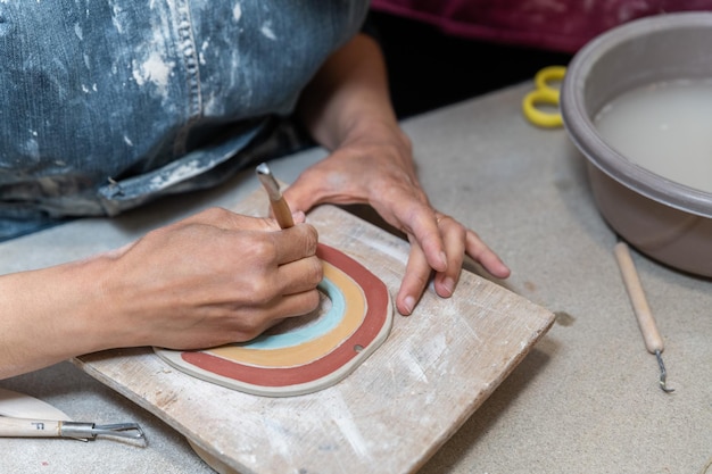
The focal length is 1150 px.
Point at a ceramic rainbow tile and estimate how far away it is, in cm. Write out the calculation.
Position in the image: (303, 339)
Endpoints: (205, 380), (389, 298)
Size in pixels = sqrt((389 - 205)**2 + (380 - 298)**2) = 201 px
True size ~ 14.9 cm
Depth = focal length * true size / size in pixels = 1150 * 14.9 / 201 = 85.2 cm
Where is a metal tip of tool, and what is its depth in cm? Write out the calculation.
Position in the image: (101, 431)
Endpoints: (61, 430), (145, 434)
Size in pixels = sqrt((145 - 61)**2 + (434 - 430)**2) = 84 px
True size ~ 6.2 cm
Depth = focal length * true size / size in pixels = 1150 * 6.2 / 84 = 84.9 cm
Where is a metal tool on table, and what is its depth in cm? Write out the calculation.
Position in the image: (642, 309)
Endpoints: (619, 242), (669, 392)
Size in pixels = sqrt((669 - 619)**2 + (392 - 242)**2) = 158 px
True size ~ 13.3 cm
Depth = focal length * true size / size in pixels = 1150 * 13.3 / 158 = 96.8 cm
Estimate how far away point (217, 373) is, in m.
0.83
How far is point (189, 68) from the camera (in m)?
0.94
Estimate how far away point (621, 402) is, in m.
0.90
